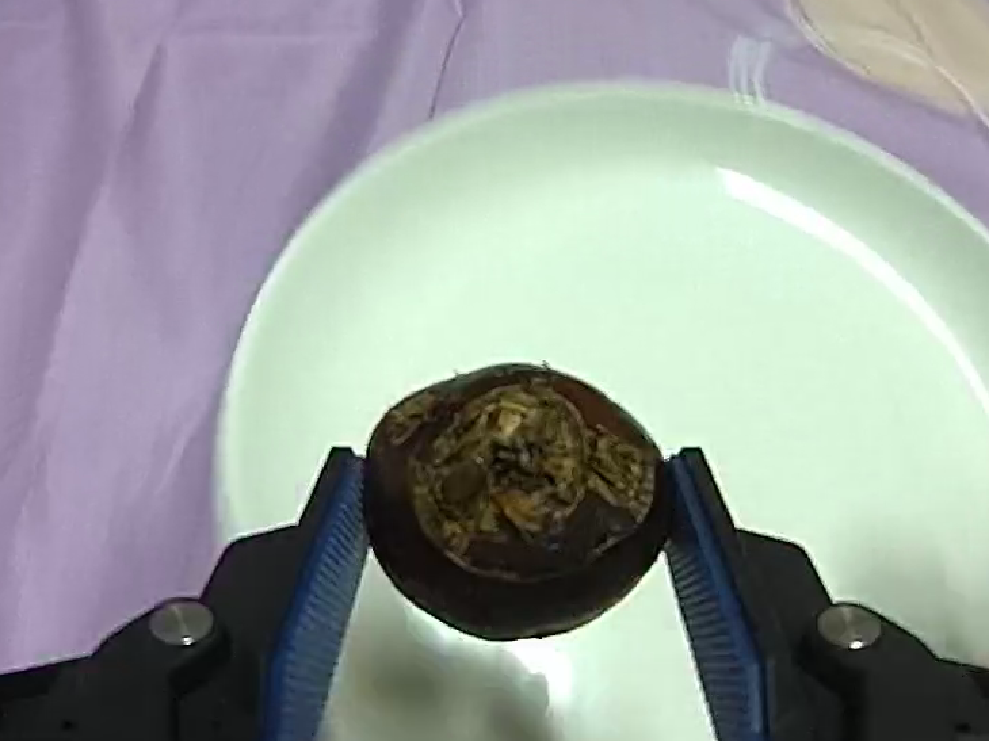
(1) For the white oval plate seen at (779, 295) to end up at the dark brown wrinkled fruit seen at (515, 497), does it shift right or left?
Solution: Left
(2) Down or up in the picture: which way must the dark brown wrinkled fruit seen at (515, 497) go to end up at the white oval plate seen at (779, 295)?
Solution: Up
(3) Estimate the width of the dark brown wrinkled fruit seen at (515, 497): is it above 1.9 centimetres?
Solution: Yep
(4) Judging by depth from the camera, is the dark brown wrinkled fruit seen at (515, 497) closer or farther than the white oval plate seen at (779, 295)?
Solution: Closer
